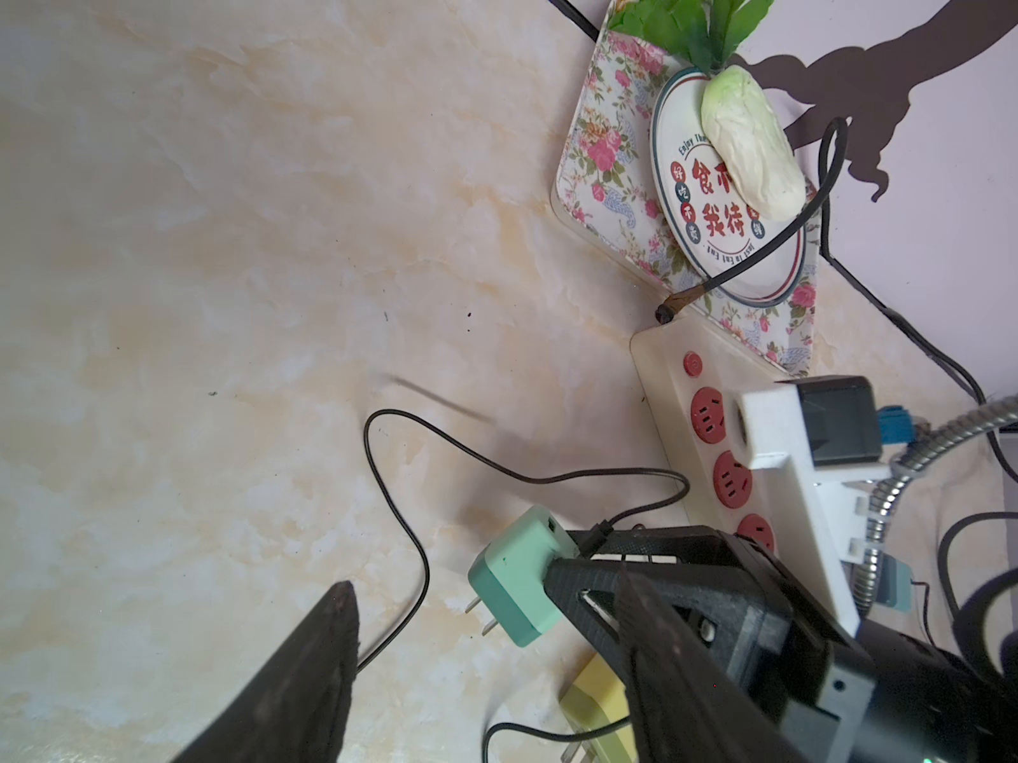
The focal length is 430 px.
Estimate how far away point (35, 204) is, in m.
0.178
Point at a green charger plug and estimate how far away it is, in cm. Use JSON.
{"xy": [506, 576], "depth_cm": 19.0}
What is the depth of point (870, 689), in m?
0.134
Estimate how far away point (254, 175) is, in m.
0.218
